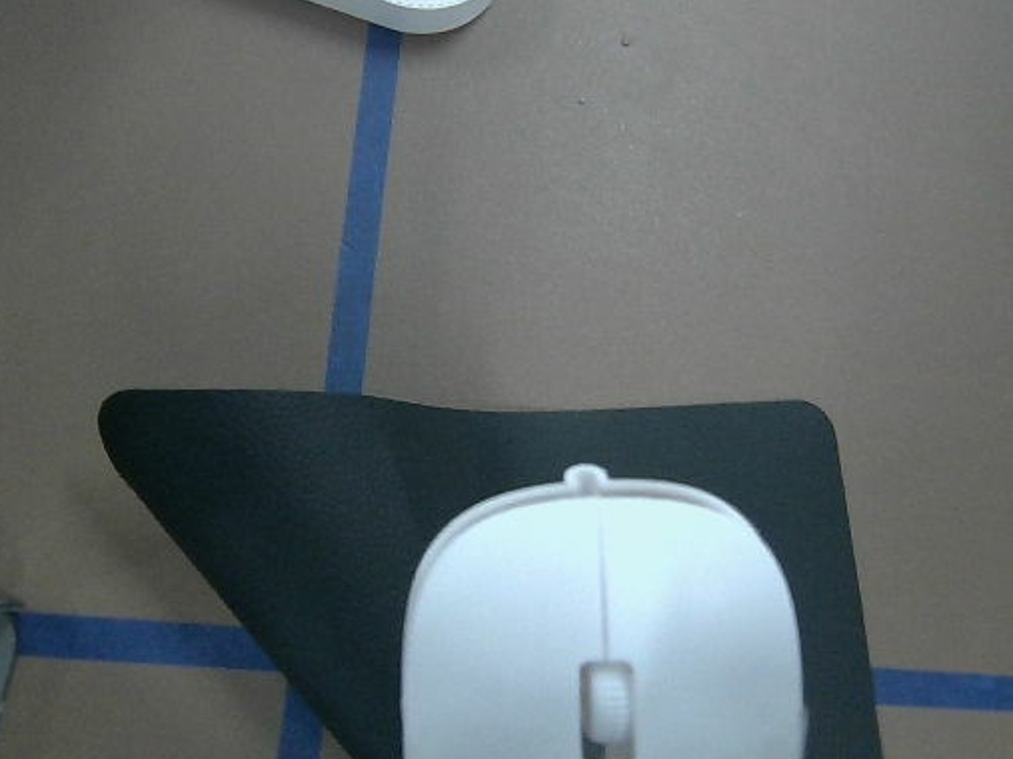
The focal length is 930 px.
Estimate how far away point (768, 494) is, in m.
0.27
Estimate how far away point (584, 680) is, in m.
0.13
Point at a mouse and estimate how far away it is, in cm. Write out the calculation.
Pixel: (602, 644)
Endpoints: (404, 629), (796, 629)
Apparent size = 796 - 404 = 392 px
True size ≈ 5.7 cm
Distance from the camera = focal length * true size / apparent size = 930 * 5.7 / 392 = 13.5 cm
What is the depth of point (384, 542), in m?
0.22
